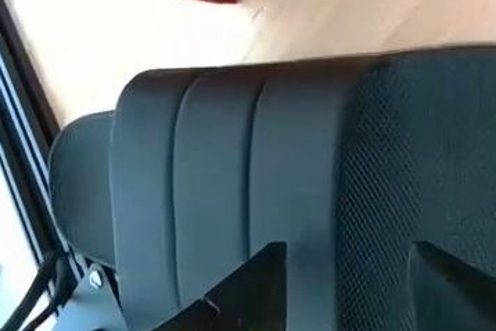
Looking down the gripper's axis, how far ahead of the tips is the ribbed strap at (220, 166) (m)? 0.020
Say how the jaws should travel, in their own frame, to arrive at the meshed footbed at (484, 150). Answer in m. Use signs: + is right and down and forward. (0.036, -0.026, 0.007)
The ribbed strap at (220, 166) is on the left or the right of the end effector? left
